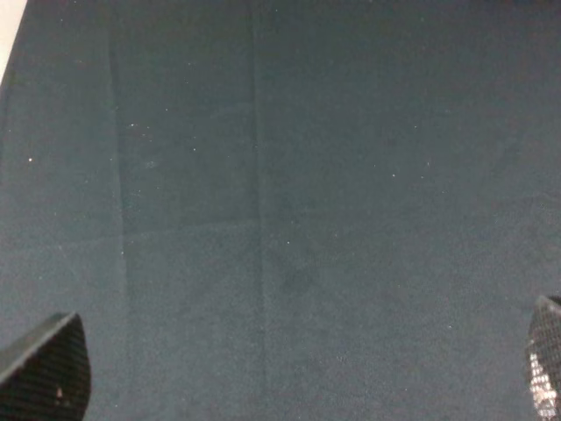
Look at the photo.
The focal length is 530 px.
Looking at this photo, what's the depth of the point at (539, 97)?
42.3 centimetres
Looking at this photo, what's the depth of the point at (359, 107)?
42.3 centimetres
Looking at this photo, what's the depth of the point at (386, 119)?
41.6 centimetres
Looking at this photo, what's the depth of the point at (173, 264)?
35.6 centimetres
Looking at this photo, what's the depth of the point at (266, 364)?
32.1 centimetres
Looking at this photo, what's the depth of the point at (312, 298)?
34.1 centimetres
